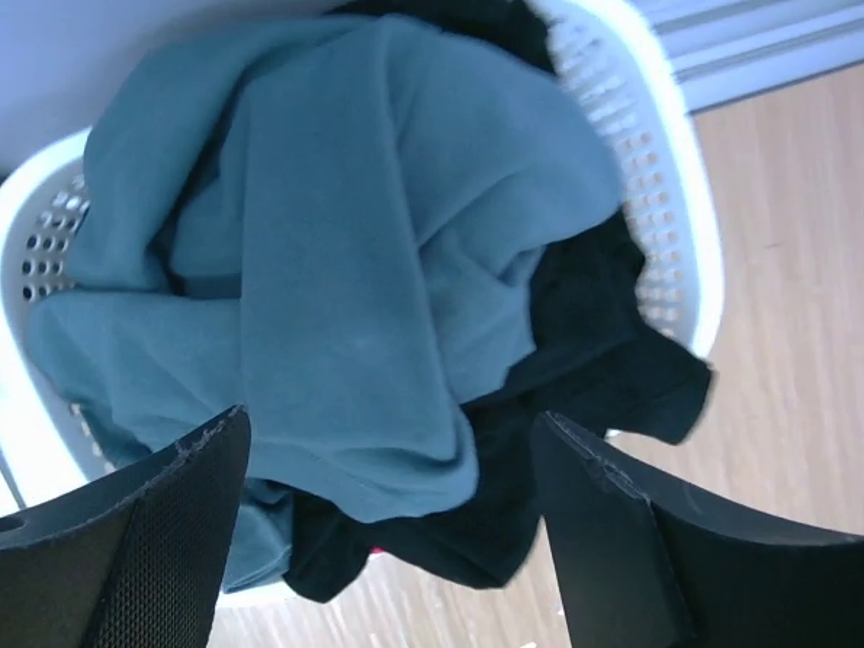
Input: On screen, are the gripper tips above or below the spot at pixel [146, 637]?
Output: above
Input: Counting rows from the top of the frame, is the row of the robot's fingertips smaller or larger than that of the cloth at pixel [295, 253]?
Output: larger
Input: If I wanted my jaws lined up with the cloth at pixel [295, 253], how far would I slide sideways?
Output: 3.5 cm to the left
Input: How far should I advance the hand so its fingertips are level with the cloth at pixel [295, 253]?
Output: 7.0 cm
